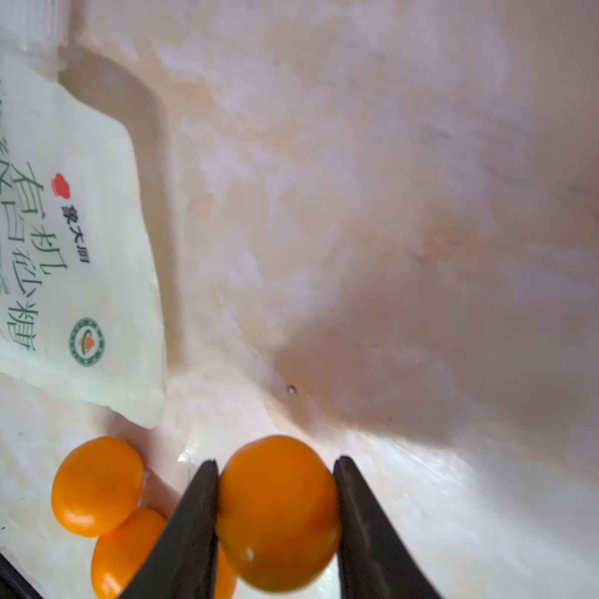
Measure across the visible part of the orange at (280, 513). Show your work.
Physical span ≈ 2.9 cm
Endpoints: (217, 519), (338, 508)
Span in the image = √((338 − 217)² + (519 − 508)²) = 121 px
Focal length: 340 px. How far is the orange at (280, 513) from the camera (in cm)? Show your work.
Depth = focal length × physical span ÷ span in the image = 340 × 2.9 ÷ 121 = 8.1 cm
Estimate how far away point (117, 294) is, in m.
0.119
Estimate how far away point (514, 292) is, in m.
0.084
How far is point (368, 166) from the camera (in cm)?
9.0
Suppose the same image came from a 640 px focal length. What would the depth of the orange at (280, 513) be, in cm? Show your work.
Depth = focal length × physical span ÷ span in the image = 640 × 2.9 ÷ 121 = 15.3 cm
